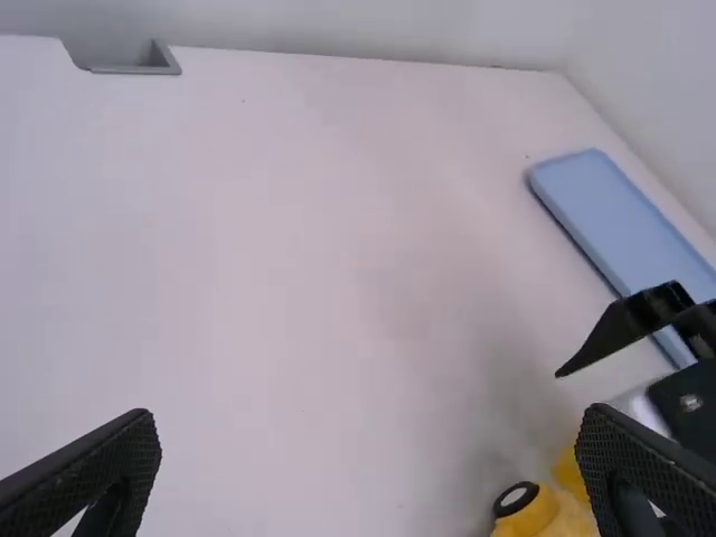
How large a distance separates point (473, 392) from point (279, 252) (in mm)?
154

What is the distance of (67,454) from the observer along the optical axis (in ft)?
0.23

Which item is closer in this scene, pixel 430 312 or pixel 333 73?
pixel 430 312

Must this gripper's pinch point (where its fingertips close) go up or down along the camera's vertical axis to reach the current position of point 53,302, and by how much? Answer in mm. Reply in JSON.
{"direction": "up", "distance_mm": 21}

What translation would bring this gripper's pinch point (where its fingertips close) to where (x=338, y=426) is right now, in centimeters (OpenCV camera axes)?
(-1.6, 4.5, 13.1)

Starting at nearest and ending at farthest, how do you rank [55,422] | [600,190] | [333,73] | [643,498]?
[643,498]
[55,422]
[333,73]
[600,190]

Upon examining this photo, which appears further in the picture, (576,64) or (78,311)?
(576,64)

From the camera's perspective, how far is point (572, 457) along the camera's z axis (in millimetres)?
283

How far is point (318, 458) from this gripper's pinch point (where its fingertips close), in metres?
0.13

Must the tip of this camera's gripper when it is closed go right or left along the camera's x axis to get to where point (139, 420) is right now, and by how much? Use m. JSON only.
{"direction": "left", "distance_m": 0.047}

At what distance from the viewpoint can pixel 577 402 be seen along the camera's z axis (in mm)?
334

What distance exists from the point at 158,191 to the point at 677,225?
0.74 metres

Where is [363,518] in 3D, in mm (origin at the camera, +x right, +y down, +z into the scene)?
(-2, 117, 207)

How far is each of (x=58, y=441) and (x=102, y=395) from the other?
0.02 metres

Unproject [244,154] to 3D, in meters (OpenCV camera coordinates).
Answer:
(-0.084, -0.080, 0.297)

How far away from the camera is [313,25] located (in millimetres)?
404

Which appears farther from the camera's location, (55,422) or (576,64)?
(576,64)

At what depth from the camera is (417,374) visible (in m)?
0.27

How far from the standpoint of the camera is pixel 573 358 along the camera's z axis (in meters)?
0.27

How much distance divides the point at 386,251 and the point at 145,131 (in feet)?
0.57

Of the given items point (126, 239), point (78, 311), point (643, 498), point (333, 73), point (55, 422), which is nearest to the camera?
point (643, 498)

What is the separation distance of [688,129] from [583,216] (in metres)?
0.39

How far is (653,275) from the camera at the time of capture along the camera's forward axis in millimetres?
513

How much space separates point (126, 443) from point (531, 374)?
0.978ft

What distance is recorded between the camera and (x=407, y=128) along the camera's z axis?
0.42m

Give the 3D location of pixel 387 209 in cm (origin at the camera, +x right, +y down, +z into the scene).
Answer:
(1.6, -4.9, 34.1)

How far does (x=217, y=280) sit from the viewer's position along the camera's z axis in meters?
0.24
